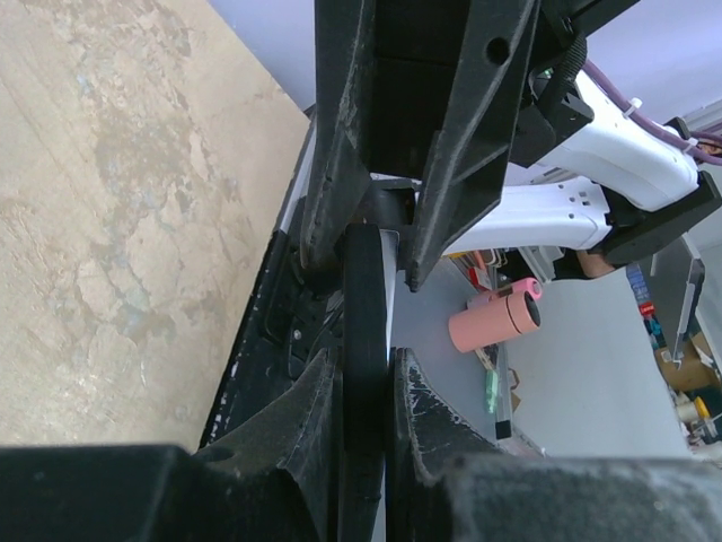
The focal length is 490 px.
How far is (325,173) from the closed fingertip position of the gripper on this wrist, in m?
0.061

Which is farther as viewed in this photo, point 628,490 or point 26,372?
point 26,372

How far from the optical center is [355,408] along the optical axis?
0.384ft

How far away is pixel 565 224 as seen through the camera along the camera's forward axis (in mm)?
449

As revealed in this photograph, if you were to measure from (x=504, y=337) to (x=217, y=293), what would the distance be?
1.555 feet

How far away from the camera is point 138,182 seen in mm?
407

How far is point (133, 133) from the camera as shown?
0.421 metres

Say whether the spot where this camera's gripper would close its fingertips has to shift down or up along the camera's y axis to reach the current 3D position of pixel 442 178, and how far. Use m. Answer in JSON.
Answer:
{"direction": "up", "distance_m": 0.055}

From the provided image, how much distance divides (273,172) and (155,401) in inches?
11.80

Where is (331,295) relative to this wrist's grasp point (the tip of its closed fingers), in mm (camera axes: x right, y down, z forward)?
(-35, 1, 393)

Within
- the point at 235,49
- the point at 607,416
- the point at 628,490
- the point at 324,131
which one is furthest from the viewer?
the point at 607,416

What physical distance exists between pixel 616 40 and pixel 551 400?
240.8 centimetres

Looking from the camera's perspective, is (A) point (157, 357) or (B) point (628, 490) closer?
(B) point (628, 490)

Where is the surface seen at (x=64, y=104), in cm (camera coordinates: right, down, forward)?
(-22.1, -12.5, 37.9)

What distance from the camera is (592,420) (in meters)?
2.449

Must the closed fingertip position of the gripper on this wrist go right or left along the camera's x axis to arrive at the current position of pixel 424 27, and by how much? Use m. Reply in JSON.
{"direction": "right", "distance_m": 0.020}

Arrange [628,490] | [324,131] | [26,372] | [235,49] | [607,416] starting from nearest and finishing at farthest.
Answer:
[628,490]
[324,131]
[26,372]
[235,49]
[607,416]

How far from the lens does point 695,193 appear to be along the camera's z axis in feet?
1.316

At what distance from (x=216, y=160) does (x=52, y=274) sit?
0.208 metres

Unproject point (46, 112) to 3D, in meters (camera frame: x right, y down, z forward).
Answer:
(-0.225, -0.114, 0.364)

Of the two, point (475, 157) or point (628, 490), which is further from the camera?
point (475, 157)

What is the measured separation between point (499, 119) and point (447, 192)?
0.042 meters

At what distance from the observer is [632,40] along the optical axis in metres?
0.576

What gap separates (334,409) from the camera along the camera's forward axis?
103mm

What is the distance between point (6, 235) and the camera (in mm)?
313

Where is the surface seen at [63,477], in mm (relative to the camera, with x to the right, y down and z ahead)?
(-20, 14, 33)

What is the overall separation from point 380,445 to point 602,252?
426mm
